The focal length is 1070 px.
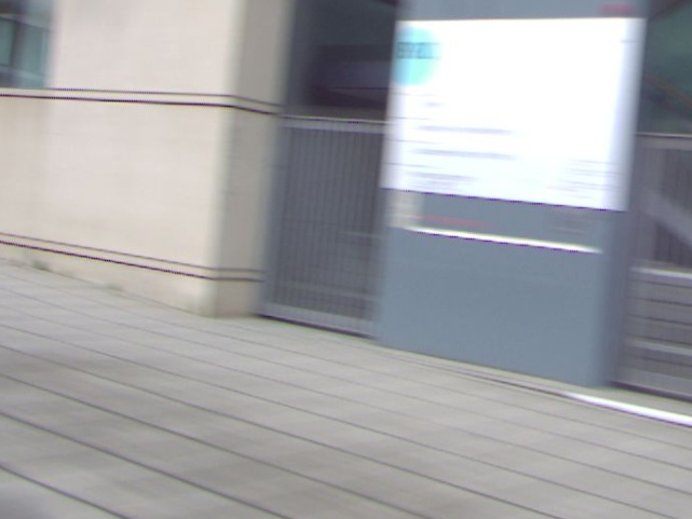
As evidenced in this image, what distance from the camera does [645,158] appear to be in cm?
813

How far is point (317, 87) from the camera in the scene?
532 inches

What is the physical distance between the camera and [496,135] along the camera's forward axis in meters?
8.89

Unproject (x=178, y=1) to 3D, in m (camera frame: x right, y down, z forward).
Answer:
(-1.61, -2.51, 11.33)

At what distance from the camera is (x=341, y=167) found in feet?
34.6

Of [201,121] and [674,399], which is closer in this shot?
[674,399]

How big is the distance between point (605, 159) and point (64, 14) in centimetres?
696

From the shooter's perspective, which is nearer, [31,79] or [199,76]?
[199,76]

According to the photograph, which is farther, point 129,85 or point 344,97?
point 344,97

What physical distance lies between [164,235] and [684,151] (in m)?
5.54

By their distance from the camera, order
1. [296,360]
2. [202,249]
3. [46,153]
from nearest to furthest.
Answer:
[296,360] → [202,249] → [46,153]

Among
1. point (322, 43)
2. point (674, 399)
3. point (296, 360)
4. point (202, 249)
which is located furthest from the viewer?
point (322, 43)

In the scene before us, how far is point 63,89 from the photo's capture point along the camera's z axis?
12.6m

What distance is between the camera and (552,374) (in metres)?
8.45

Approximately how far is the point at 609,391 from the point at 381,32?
7993 mm

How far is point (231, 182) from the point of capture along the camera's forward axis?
1088 cm

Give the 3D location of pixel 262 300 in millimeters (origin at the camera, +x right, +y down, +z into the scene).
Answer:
(-773, 381, 11175)

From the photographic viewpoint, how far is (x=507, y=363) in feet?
28.7

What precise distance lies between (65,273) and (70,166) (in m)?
1.12

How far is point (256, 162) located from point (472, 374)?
11.8 feet

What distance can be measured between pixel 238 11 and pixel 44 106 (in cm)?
312

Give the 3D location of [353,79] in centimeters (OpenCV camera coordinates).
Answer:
(13, -209, 1305)

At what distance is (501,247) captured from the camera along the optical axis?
28.9 feet
